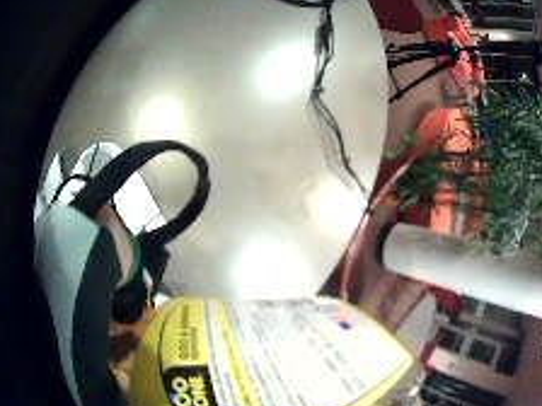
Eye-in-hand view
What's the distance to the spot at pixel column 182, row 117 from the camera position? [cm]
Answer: Approximately 20.0 centimetres.
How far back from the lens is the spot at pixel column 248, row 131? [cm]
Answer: About 23.1 centimetres from the camera.
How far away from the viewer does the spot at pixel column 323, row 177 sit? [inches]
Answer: 11.0 inches, roughly.
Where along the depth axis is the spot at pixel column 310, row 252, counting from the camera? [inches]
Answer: Looks like 11.2 inches.
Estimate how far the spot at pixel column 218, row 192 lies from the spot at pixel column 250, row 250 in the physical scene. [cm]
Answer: Just about 8.5 centimetres.
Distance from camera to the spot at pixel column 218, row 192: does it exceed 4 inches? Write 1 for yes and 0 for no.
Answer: 1
